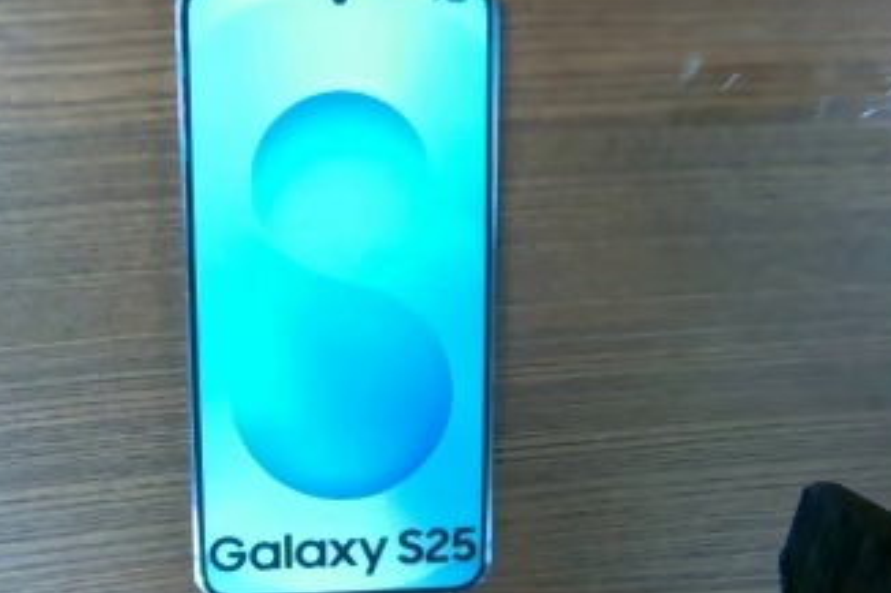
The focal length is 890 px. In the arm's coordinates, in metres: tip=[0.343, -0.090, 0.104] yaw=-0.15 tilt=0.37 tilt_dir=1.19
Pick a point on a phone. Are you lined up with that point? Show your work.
Phone: pixel (340, 66)
Where the gripper would land: (315, 319)
Error right in the picture ~ 0.005 m
Error up in the picture ~ 0.057 m
Picture right, in the arm's axes = (cos(yaw), sin(yaw)) = (cos(-0.15), sin(-0.15)) = (0.989, -0.149)
Picture up, in the arm's axes = (-sin(yaw), cos(yaw)) = (0.149, 0.989)
Move = error right * picture right + error up * picture up = 0.005 * (0.989, -0.149) + 0.057 * (0.149, 0.989) = (0.013, 0.056) m
Goal = tip + move = (0.343, -0.090) + (0.013, 0.056) = (0.356, -0.034) m
Distance to move = sqrt(0.013**2 + 0.056**2) = 0.057 m
Lined up (within 0.02 m)? 0.057 >= 0.02, so no
